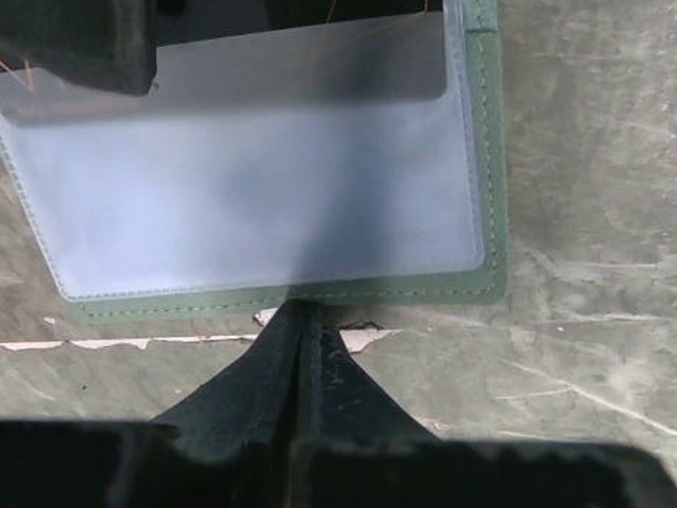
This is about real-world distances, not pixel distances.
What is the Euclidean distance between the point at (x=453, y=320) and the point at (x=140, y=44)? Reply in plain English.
The distance is about 9.4 centimeters.
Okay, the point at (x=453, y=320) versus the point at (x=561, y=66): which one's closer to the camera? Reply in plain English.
Pretty sure it's the point at (x=561, y=66).
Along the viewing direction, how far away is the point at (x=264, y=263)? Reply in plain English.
The camera is 14.2 centimeters from the point at (x=264, y=263).
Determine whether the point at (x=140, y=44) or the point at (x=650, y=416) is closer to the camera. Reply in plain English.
That's the point at (x=140, y=44).
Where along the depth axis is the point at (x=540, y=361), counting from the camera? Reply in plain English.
Roughly 15.0 centimeters.
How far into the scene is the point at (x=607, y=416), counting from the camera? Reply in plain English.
Maybe 15.7 centimeters.
